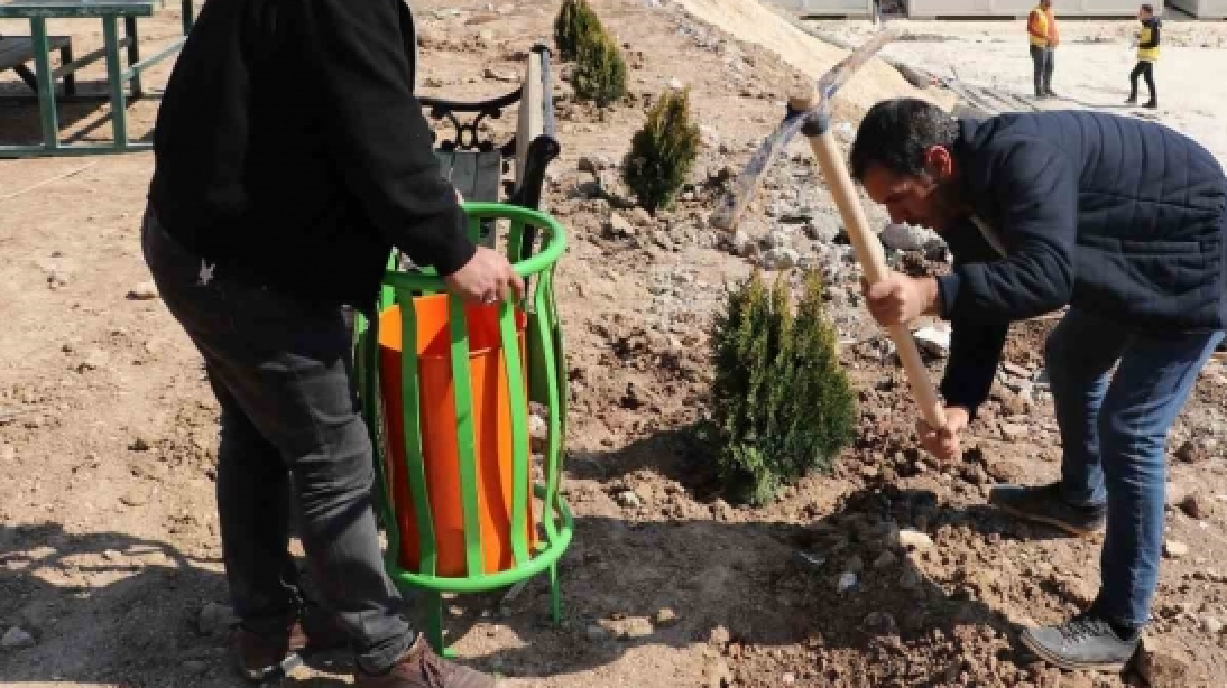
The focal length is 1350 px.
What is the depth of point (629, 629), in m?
3.480
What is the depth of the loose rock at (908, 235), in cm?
677.7
